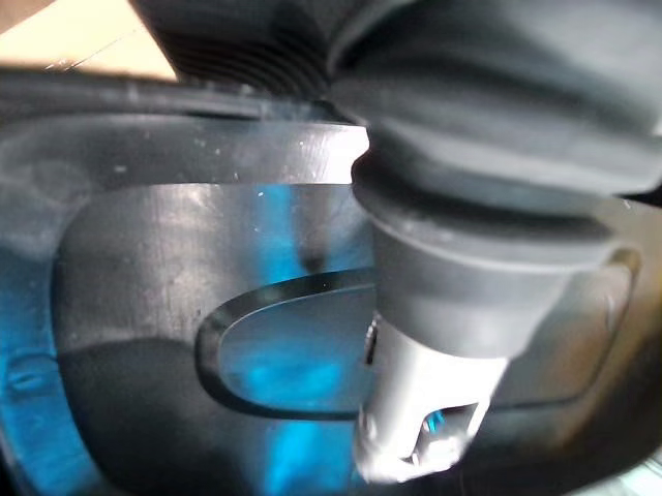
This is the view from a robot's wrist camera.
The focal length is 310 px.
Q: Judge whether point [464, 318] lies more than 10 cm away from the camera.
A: No
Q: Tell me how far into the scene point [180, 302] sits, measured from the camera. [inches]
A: 5.6
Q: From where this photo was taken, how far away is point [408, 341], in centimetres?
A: 7.5
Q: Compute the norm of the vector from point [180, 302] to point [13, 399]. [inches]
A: 3.3
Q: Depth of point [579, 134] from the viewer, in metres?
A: 0.061
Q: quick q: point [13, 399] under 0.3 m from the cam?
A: Yes
